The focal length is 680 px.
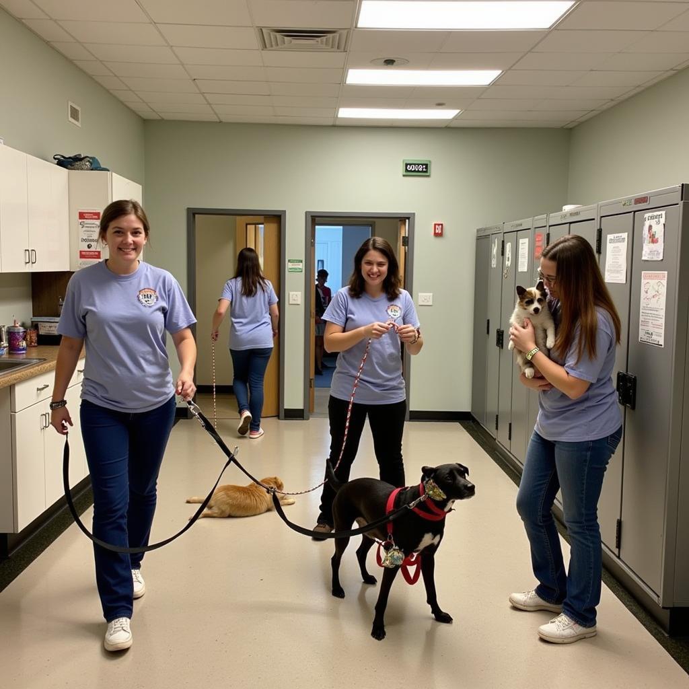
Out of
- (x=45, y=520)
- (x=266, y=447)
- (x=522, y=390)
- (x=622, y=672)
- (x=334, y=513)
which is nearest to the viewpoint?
(x=622, y=672)

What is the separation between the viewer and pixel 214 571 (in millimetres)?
3197

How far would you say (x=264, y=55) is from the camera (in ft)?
14.3

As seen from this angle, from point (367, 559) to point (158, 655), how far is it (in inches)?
46.0

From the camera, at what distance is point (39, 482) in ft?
11.2

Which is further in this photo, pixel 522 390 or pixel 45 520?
pixel 522 390

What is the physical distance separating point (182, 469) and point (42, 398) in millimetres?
1616

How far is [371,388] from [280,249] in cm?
371

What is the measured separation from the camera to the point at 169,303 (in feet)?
8.73

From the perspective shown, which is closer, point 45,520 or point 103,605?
point 103,605

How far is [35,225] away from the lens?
12.5ft

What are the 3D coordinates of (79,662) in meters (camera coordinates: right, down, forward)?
(-0.95, 1.13, 2.42)

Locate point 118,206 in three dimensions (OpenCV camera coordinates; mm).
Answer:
(-839, -514, 2521)

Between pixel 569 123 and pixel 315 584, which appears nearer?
pixel 315 584

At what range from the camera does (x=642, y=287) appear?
2822mm

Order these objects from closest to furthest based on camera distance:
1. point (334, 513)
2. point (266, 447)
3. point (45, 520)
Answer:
1. point (334, 513)
2. point (45, 520)
3. point (266, 447)

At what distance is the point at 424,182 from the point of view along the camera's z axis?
657cm

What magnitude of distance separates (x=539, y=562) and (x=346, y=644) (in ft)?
2.79

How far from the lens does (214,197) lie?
6.49 metres

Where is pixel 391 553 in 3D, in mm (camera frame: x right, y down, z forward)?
(173, 760, 2471)

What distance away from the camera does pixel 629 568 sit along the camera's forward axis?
2965 mm

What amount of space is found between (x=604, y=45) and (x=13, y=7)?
3.37 metres

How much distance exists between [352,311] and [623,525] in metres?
1.54
